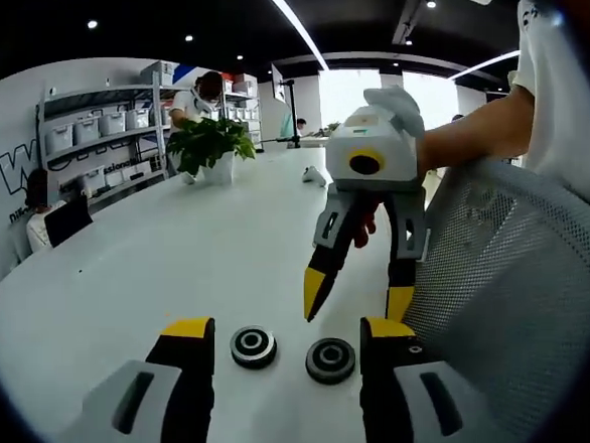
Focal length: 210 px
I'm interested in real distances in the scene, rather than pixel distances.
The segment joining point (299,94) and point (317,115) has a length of 0.847 metres.
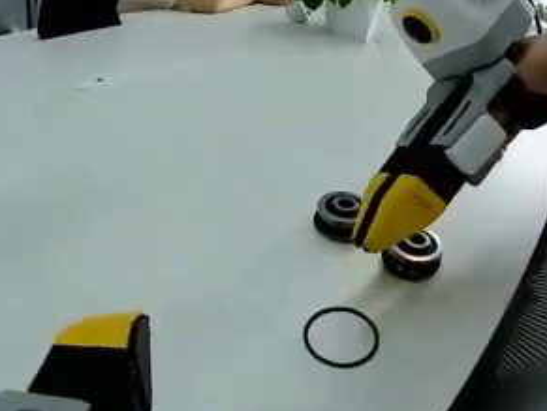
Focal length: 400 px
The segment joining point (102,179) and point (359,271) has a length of 0.240 metres.
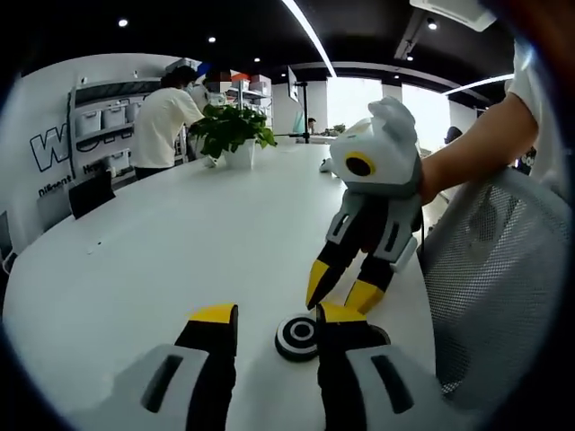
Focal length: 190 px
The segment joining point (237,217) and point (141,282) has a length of 0.225 metres.
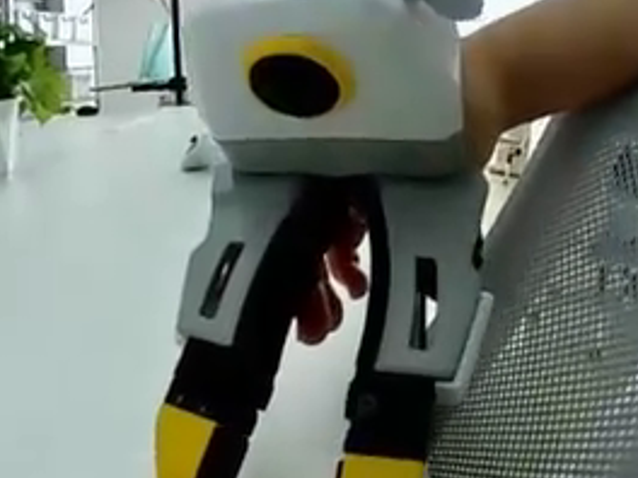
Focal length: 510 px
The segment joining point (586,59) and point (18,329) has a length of 0.346 metres.
